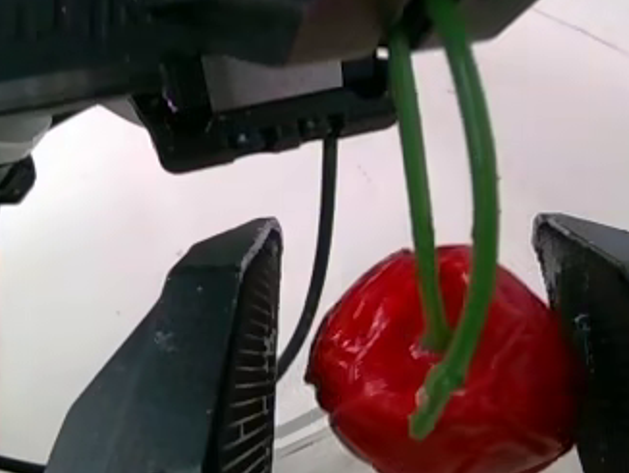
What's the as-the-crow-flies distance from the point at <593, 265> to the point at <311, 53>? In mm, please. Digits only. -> 38
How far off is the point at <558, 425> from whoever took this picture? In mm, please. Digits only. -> 74
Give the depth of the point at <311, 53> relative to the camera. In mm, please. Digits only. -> 68
